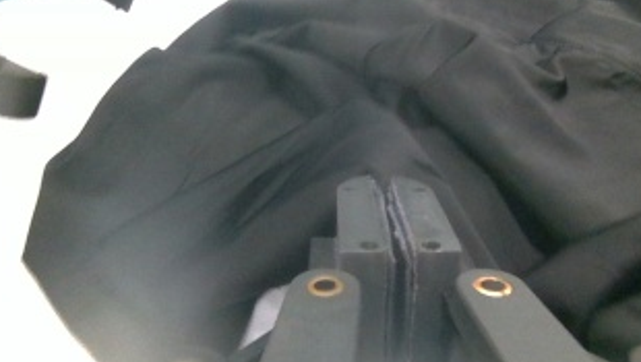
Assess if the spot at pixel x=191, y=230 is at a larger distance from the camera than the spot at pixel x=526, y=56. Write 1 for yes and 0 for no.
0

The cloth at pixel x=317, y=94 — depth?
Approximately 197 mm.

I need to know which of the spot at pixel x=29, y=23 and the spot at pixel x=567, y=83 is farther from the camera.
The spot at pixel x=29, y=23.

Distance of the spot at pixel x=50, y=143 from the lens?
Approximately 222 mm.

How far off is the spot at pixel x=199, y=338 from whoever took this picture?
Approximately 136 mm.

